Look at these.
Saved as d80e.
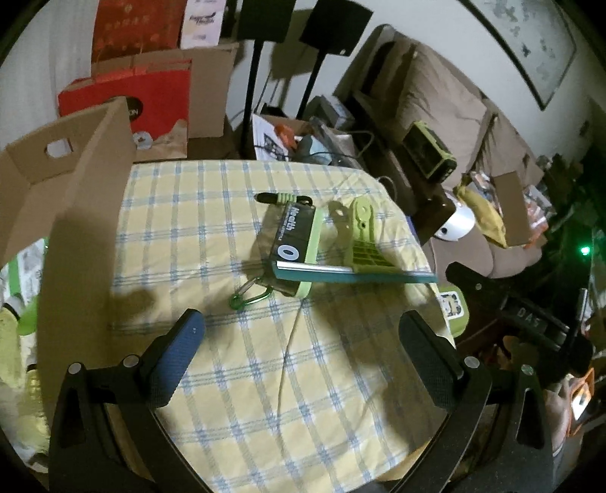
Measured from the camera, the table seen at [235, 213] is 10 inches away.
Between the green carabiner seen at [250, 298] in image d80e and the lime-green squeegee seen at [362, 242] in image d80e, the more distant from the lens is the lime-green squeegee.
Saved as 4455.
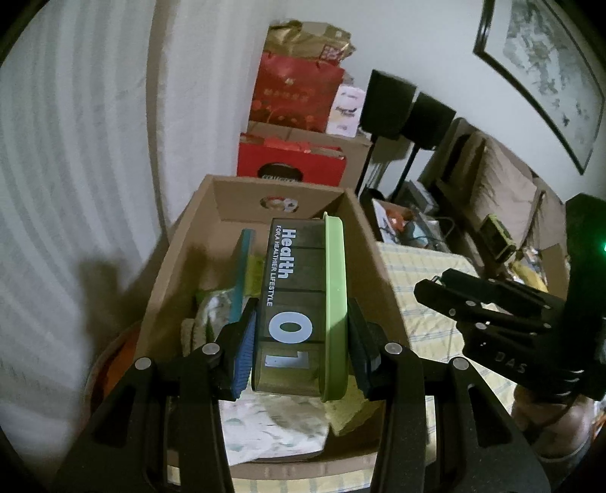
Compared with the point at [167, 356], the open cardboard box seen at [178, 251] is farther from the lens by 2 inches.
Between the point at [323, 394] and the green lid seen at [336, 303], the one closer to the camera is the point at [323, 394].
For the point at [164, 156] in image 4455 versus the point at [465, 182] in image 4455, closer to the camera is the point at [164, 156] in image 4455.
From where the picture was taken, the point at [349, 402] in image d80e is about 7 inches away.
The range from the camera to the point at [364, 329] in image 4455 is 3 inches.
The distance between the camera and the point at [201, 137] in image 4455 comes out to 13 inches.
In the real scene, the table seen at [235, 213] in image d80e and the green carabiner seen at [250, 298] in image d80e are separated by 4 inches, point to point.
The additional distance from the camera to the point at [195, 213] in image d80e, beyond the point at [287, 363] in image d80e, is 2 inches.
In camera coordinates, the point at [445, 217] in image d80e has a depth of 18 inches.
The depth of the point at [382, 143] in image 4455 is 39 inches.
